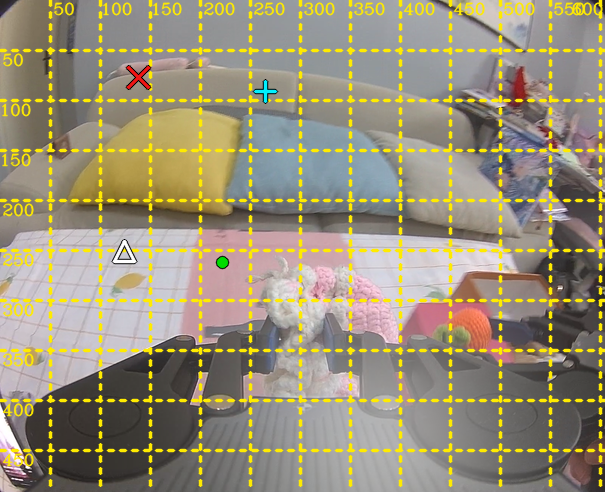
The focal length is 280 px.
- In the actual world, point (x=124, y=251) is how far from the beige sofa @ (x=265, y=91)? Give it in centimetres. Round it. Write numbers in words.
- ninety centimetres
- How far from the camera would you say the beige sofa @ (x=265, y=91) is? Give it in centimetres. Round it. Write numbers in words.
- one hundred three centimetres
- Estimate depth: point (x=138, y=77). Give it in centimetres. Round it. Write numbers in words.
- ninety-one centimetres
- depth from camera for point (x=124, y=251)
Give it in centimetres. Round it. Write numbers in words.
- forty-five centimetres
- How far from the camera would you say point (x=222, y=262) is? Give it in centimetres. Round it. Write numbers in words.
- forty-seven centimetres
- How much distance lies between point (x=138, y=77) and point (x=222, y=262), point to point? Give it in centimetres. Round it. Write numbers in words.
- one hundred nine centimetres
